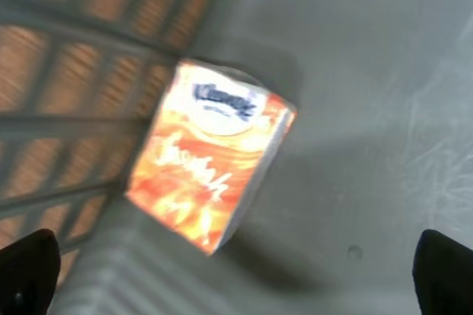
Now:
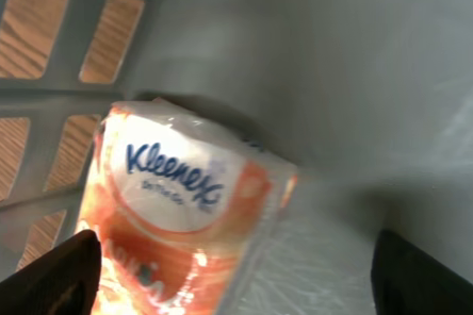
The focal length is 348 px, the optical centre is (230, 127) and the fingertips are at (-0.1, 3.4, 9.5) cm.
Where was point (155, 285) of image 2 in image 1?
[208, 171]
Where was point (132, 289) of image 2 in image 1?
[190, 177]
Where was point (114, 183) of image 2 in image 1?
[183, 107]
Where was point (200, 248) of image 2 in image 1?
[240, 144]
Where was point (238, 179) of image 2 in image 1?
[265, 101]
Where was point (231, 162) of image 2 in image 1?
[261, 92]
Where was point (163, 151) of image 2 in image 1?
[218, 88]
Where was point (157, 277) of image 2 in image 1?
[210, 165]
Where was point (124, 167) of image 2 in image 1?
[191, 97]
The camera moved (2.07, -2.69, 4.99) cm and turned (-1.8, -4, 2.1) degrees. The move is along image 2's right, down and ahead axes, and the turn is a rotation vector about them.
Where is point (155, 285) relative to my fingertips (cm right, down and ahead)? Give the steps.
Same point in image 1: (208, 171)
Lens distortion: small
With the camera's turn undone = (208, 171) rotated by (1.8, 4, -2.1) degrees = (234, 160)
Parallax in y = 160 − 285 = -125 px
Pixels from centre = 160 − 127 = 33 px
Depth = (focal length × move down − pixels from centre × move ahead) / parallax = (348 × (-2.69) − 33 × 4.99) / (-125) = (-936.12 − 164.67) / (-125) = -1100.79 / (-125) = 8.8 cm
Right of the camera = (x − centre x) × depth / focal length = (155 − 230) × 8.8 / 348 = -1.9 cm
Down from the camera = (y − centre y) × depth / focal length = (285 − 127) × 8.8 / 348 = 4.0 cm
From the fingertips = (right, down, depth) − fingertips = (-1.9, 4.0, 8.8) − (-0.1, 3.4, 9.5) = (-1.8, 0.6, -0.7) cm
Between the fingers? yes
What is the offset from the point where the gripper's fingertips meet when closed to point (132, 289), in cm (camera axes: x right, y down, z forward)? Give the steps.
Same point in image 1: (190, 177)
Lens distortion: small
With the camera's turn undone = (190, 177) rotated by (1.8, 4, -2.1) degrees = (216, 167)
Parallax in y = 167 − 289 = -122 px
Pixels from centre = 167 − 127 = 40 px
Depth = (focal length × move down − pixels from centre × move ahead) / parallax = (348 × (-2.69) − 40 × 4.99) / (-122) = (-936.12 − 199.6) / (-122) = -1135.72 / (-122) = 9.3 cm
Right of the camera = (x − centre x) × depth / focal length = (132 − 230) × 9.3 / 348 = -2.6 cm
Down from the camera = (y − centre y) × depth / focal length = (289 − 127) × 9.3 / 348 = 4.3 cm
From the fingertips = (right, down, depth) − fingertips = (-2.6, 4.3, 9.3) − (-0.1, 3.4, 9.5) = (-2.5, 0.9, -0.2) cm
Between the fingers? maybe
